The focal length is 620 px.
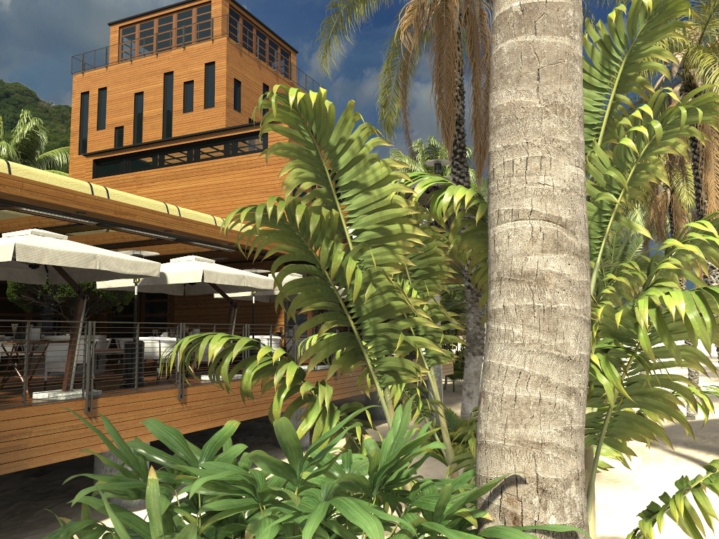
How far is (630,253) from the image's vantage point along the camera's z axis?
2017 centimetres

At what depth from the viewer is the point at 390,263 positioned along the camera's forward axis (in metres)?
3.98

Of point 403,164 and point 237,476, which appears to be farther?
point 403,164

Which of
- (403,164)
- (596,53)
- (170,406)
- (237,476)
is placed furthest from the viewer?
(170,406)

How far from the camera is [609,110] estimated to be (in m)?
4.27

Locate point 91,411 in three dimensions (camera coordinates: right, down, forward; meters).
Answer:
(-3.42, 1.97, 7.96)

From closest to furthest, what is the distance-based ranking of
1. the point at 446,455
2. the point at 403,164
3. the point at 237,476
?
the point at 237,476
the point at 403,164
the point at 446,455

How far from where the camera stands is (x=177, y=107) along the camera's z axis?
30596 millimetres

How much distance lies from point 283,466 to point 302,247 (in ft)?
5.24

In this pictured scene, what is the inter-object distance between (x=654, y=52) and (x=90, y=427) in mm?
4188

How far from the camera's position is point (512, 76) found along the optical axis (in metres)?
2.51

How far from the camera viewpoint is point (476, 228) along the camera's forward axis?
4.25 metres

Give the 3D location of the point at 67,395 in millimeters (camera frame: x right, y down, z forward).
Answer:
(-3664, 1728, 7800)

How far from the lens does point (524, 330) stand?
91.6 inches

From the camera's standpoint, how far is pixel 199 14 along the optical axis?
32.5 m

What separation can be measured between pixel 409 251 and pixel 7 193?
7.98 meters

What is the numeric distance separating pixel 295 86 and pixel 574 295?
35.1 meters

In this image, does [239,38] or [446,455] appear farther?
[239,38]

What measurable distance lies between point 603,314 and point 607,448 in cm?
128

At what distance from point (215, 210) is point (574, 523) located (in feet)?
57.9

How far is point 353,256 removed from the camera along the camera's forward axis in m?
3.57

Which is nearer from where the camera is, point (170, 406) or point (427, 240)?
point (427, 240)

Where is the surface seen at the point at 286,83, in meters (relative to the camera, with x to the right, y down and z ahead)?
(-4.10, -9.75, 34.77)
